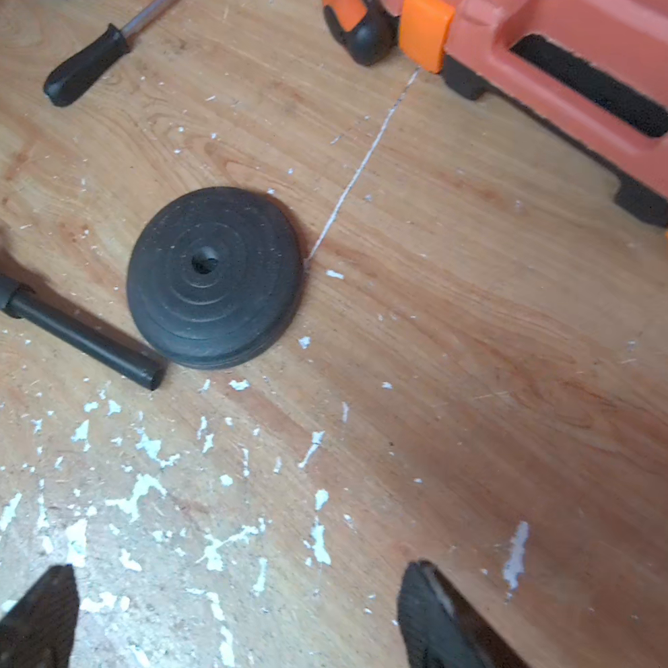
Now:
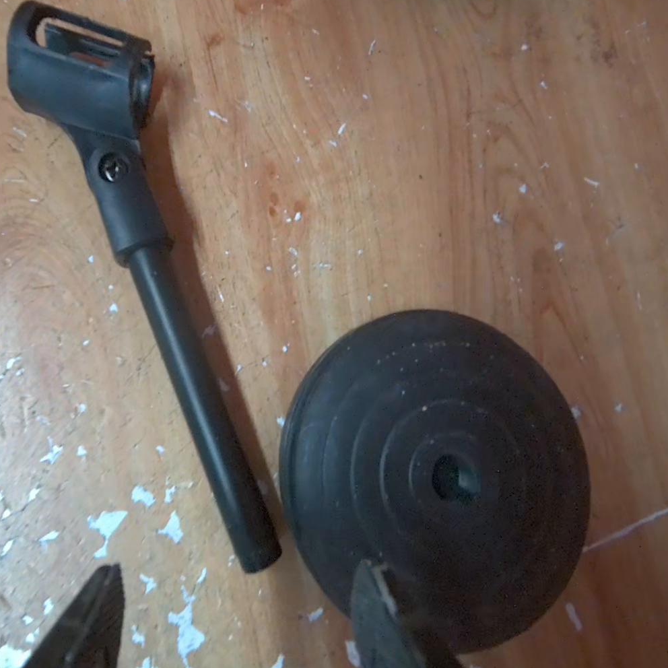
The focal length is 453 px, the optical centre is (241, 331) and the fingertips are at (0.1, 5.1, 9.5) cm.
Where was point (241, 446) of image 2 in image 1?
[122, 344]
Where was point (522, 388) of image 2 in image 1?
[215, 201]
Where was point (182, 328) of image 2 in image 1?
[62, 319]
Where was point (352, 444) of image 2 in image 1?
[154, 291]
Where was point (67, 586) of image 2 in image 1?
[81, 475]
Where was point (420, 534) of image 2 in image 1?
[208, 295]
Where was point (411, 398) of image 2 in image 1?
[165, 248]
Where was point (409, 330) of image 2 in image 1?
[151, 225]
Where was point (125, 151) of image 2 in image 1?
out of view
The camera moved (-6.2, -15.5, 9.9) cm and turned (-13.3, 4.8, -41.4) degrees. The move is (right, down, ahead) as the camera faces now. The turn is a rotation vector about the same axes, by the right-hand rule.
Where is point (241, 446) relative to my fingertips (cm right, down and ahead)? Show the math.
In image 1: (122, 344)
Lens distortion: small
Corrected for the turn = (122, 344) rotated by (13.3, -4.8, 41.4) degrees = (139, 143)
Parallax in y = 143 - 446 = -303 px
Pixels from centre = 143 - 331 = -188 px
Depth = (focal length * move down - pixels from centre * move ahead) / parallax = (453 * (-15.5) - (-188) * 9.9) / (-303) = (-7021.5 - (-1861.2)) / (-303) = -5160.3 / (-303) = 17.0 cm
Right of the camera: about 0.0 cm
Down from the camera: about 4.0 cm
Offset = (right, down, depth) - fingertips = (0.0, 4.0, 17.0) - (0.1, 5.1, 9.5) = (-0.1, -1.1, 7.5) cm
Is that point where the fingertips would close? no
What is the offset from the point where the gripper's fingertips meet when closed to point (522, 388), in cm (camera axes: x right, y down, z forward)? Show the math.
In image 1: (215, 201)
Lens distortion: small
Corrected for the turn = (215, 201) rotated by (13.3, -4.8, 41.4) degrees = (316, 90)
Parallax in y = 90 - 388 = -298 px
Pixels from centre = 90 - 331 = -241 px
Depth = (focal length * move down - pixels from centre * move ahead) / parallax = (453 * (-15.5) - (-241) * 9.9) / (-298) = (-7021.5 - (-2385.9)) / (-298) = -4635.6 / (-298) = 15.6 cm
Right of the camera = (x - centre x) * depth / focal length = (522 - 241) * 15.6 / 453 = 9.7 cm
Down from the camera = (y - centre y) * depth / focal length = (388 - 331) * 15.6 / 453 = 2.0 cm
Offset = (right, down, depth) - fingertips = (9.7, 2.0, 15.6) - (0.1, 5.1, 9.5) = (9.6, -3.1, 6.1) cm
Is that point where the fingertips would close? no
